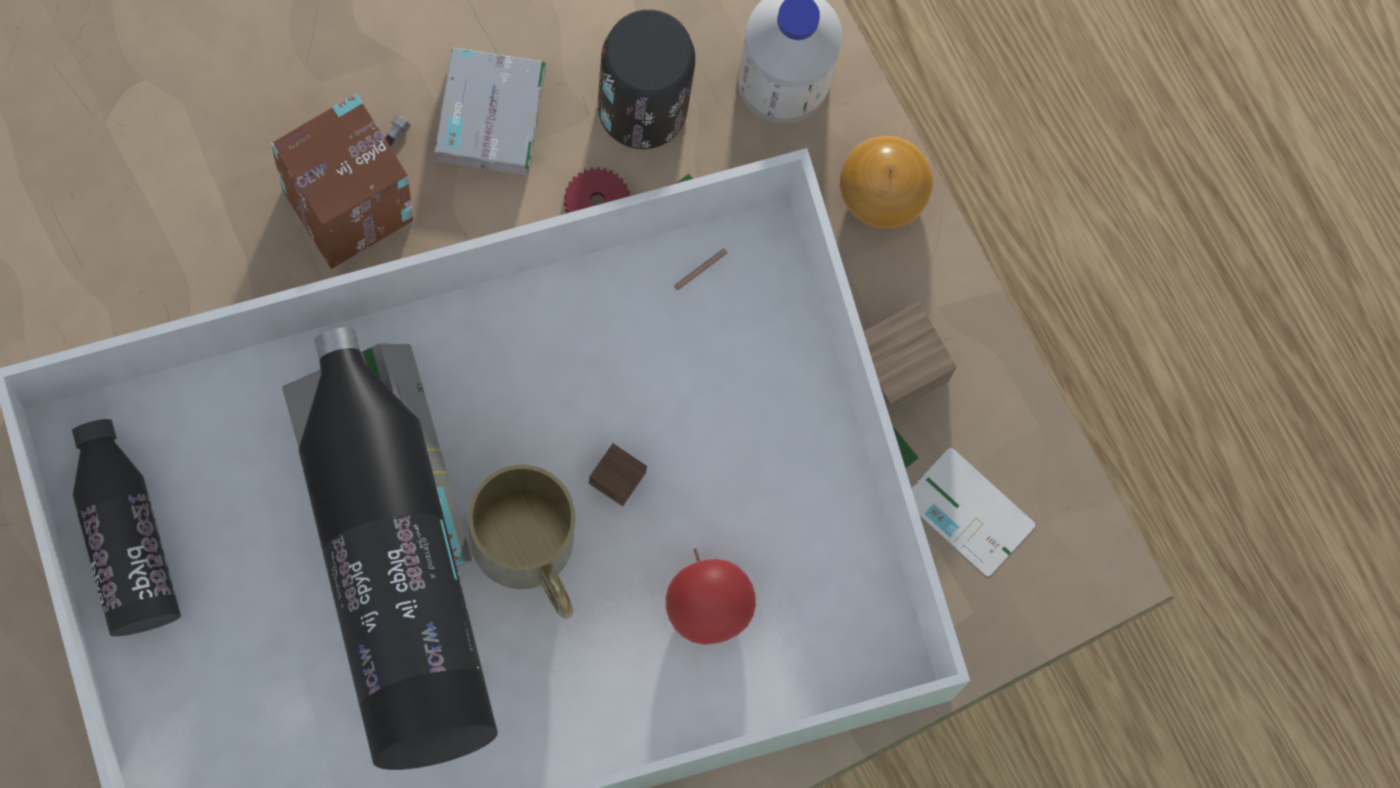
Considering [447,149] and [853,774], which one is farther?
[853,774]

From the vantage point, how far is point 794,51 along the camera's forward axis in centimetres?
277.2

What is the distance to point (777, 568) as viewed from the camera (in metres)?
2.836

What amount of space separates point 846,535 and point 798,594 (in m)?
0.057

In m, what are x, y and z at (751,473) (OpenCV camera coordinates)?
(0.038, 0.059, 2.849)

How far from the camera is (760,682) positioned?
9.250 feet

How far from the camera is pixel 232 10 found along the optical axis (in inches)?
114.28

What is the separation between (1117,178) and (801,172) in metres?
0.865

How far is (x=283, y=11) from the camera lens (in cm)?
290.4

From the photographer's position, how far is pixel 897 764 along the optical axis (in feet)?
11.422

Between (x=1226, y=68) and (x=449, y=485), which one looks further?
(x=1226, y=68)

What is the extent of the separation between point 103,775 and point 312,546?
0.829 ft

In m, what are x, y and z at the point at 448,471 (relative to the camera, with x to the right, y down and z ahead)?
(-0.185, 0.057, 2.839)

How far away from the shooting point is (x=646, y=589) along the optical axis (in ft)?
9.281

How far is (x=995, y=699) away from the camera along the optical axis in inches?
137.68

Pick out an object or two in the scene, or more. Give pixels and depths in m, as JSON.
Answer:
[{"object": "card", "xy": [970, 512], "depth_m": 2.853}]

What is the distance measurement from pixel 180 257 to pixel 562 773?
0.476 meters
